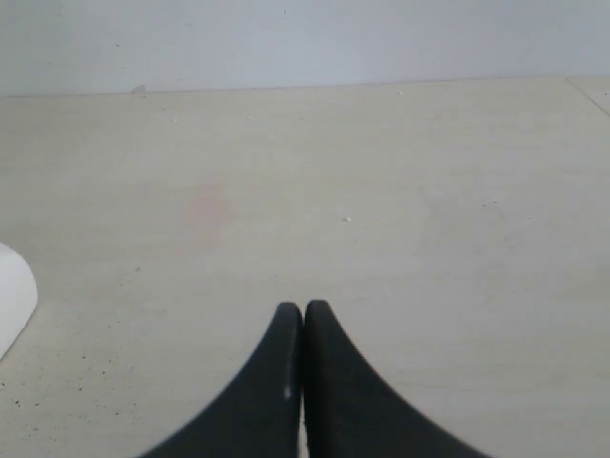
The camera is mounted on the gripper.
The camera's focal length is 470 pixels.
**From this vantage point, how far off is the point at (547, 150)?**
51.6 cm

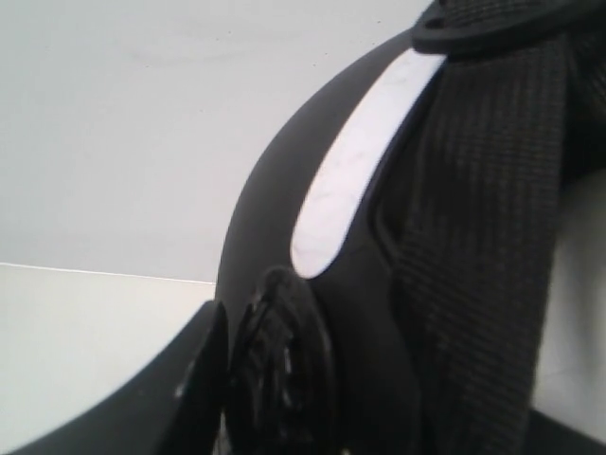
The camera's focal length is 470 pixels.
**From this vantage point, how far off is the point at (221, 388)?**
10.0 cm

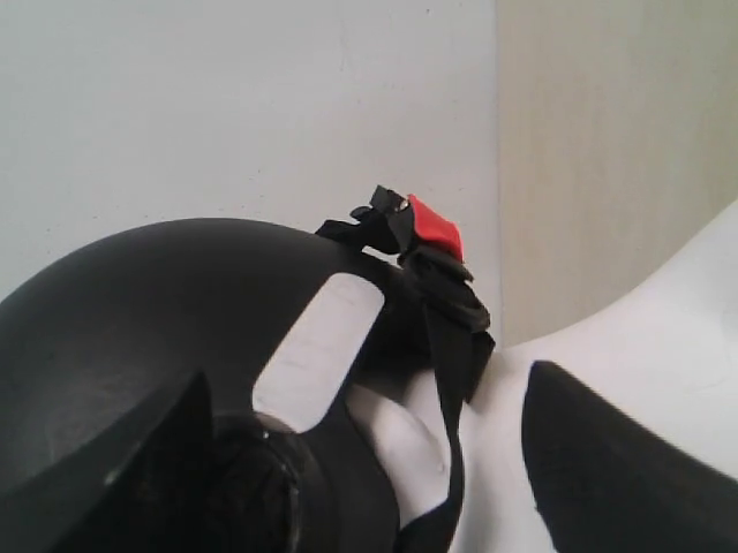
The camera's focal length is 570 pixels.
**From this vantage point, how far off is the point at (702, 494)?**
7.1 cm

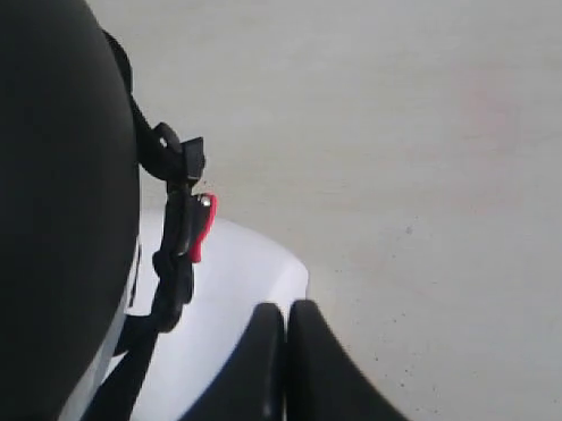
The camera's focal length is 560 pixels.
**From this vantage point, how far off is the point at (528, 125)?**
35.4 cm

